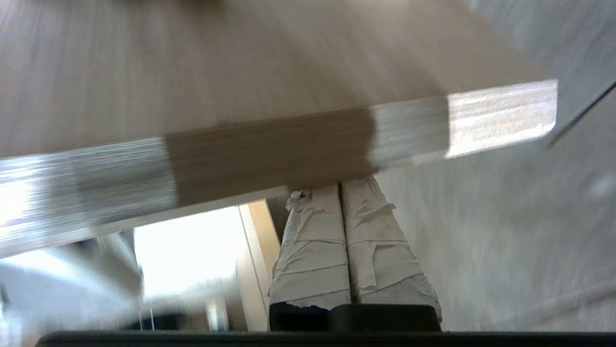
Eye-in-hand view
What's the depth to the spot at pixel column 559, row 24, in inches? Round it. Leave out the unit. 7
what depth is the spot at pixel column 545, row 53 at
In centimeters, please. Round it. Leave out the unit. 20
